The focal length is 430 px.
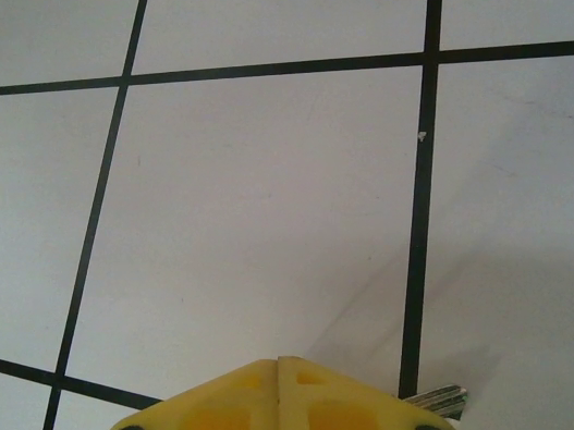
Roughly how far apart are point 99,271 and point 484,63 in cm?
12.3

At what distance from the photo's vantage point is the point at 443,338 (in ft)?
0.320

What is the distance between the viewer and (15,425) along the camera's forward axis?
126 mm

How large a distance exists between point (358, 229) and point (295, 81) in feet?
0.159

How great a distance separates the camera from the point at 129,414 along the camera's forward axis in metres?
0.116

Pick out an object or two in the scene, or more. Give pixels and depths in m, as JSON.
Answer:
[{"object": "key", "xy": [440, 398], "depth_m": 0.095}]

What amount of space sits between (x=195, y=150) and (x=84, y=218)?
0.044m

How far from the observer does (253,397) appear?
2.81 inches

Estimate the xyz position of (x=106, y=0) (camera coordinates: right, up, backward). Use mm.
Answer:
(-69, 81, -161)

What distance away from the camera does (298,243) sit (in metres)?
0.114

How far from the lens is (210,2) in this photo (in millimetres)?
144

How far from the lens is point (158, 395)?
11.5cm

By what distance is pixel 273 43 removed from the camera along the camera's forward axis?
0.132m

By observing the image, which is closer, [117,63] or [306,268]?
[306,268]

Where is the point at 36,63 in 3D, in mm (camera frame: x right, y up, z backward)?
(-98, 59, -165)

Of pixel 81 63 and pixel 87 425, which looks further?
pixel 81 63

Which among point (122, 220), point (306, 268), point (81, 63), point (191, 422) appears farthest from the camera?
point (81, 63)

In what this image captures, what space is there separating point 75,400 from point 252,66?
11.3cm
